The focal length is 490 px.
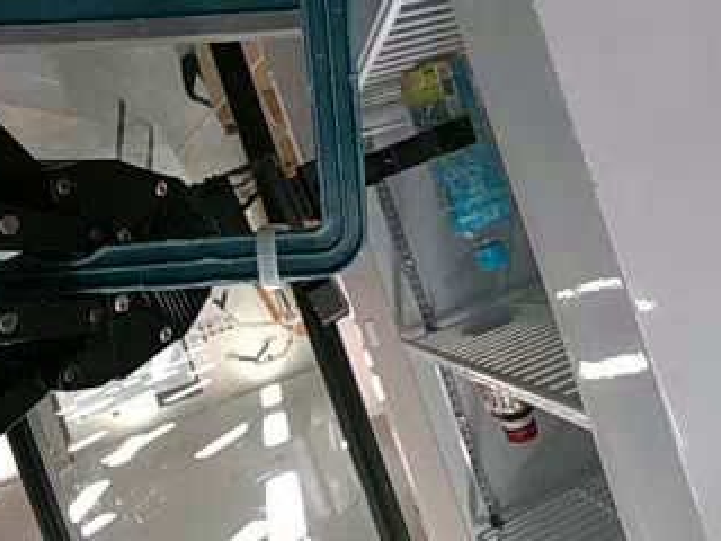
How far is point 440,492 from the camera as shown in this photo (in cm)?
70.7

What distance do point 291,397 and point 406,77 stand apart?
0.49m

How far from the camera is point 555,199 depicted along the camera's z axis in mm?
175

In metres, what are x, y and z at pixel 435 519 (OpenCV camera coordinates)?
(0.110, 0.362, 0.703)

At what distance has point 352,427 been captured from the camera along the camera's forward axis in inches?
25.80

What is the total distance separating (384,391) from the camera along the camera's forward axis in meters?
0.70

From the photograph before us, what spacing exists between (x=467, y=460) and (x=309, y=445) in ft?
0.79

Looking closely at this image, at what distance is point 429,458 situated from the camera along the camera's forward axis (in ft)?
2.32

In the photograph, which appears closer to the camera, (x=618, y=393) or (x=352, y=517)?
(x=618, y=393)

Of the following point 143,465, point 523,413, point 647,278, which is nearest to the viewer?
point 647,278

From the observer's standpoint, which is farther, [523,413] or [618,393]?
[523,413]

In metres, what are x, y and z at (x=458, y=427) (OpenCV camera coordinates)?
(0.140, 0.224, 0.691)

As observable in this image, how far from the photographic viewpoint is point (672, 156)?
0.16 meters

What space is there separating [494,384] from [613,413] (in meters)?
0.21

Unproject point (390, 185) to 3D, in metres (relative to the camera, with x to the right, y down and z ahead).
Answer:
(0.043, -0.120, 0.691)

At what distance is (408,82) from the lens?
50.3 cm

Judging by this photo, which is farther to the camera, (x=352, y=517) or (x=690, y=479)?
(x=352, y=517)

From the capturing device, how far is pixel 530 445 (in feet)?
2.37

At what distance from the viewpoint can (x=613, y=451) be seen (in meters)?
0.19

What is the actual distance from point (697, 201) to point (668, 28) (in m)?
0.06

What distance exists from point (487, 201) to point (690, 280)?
342 mm

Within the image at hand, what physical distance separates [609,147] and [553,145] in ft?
0.06

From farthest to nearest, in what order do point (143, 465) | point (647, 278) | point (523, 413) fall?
point (143, 465) → point (523, 413) → point (647, 278)
